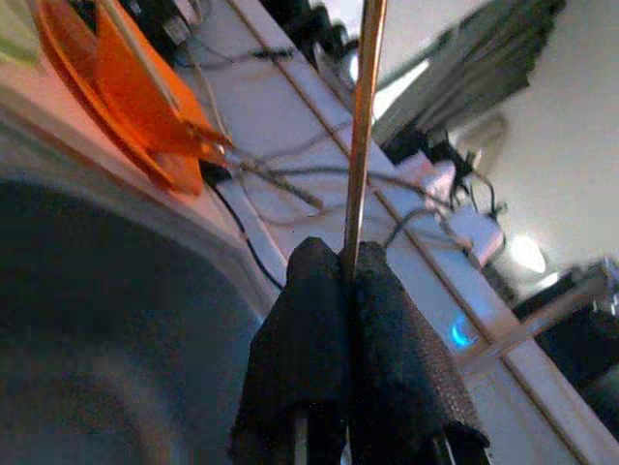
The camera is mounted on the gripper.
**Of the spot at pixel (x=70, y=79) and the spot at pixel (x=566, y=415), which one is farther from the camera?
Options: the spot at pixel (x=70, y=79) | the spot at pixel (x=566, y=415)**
the spot at pixel (x=566, y=415)

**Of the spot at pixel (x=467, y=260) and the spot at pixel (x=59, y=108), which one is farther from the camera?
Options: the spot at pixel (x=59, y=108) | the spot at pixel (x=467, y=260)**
the spot at pixel (x=467, y=260)

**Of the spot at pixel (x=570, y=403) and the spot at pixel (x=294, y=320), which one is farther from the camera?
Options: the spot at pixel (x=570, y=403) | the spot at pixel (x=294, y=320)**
the spot at pixel (x=570, y=403)

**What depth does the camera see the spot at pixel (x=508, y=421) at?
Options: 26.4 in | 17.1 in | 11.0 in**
17.1 in

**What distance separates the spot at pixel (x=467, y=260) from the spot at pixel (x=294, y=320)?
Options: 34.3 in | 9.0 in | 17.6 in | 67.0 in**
17.6 in

